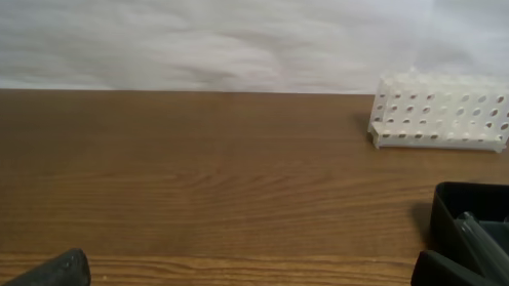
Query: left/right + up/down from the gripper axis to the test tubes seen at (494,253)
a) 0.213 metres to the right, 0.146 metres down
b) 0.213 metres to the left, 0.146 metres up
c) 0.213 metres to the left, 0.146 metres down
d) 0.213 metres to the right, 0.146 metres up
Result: a)
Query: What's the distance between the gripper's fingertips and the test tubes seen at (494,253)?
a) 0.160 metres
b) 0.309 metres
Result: b)
